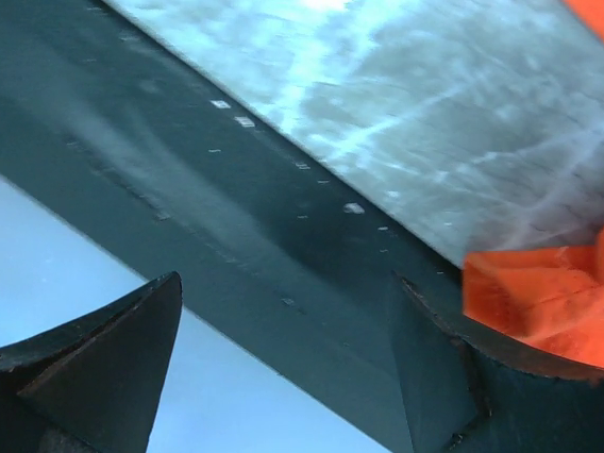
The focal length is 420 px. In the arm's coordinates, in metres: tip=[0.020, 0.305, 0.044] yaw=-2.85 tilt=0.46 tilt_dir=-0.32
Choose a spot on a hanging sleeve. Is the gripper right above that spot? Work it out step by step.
Hanging sleeve: pixel (554, 298)
Where the gripper would land: (312, 236)
Offset right in the picture ≈ 0.087 m
Offset up in the picture ≈ 0.007 m (as if seen from straight overhead; perspective puts the point's pixel below the landing spot)
Picture right, in the arm's axes = (cos(yaw), sin(yaw)) = (cos(-2.85), sin(-2.85)) = (-0.958, -0.287)
Picture up, in the arm's axes = (-sin(yaw), cos(yaw)) = (0.287, -0.958)
Move = offset right × picture right + offset up × picture up = 0.087 × (-0.958, -0.287) + 0.007 × (0.287, -0.958) = (-0.081, -0.032) m
Target = tip + move = (0.020, 0.305) + (-0.081, -0.032) = (-0.061, 0.273) m
Distance to move = √((-0.081)² + (-0.032)²) = 0.087 m
Lined up (within 0.02 m)? 0.087 ≥ 0.02, so no
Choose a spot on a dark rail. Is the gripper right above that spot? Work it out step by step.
Dark rail: pixel (267, 245)
Where the gripper would land: (312, 236)
Offset right in the picture ≈ -0.020 m
Offset up in the picture ≈ -0.009 m
Picture right, in the arm's axes = (cos(yaw), sin(yaw)) = (cos(-2.85), sin(-2.85)) = (-0.958, -0.287)
Picture up, in the arm's axes = (-sin(yaw), cos(yaw)) = (0.287, -0.958)
Move = offset right × picture right + offset up × picture up = -0.020 × (-0.958, -0.287) + (-0.009) × (0.287, -0.958) = (0.017, 0.014) m
Target = tip + move = (0.020, 0.305) + (0.017, 0.014) = (0.037, 0.319) m
Distance to move = √(0.017² + 0.014²) = 0.022 m
Lined up (within 0.02 m)? 0.022 ≥ 0.02, so no
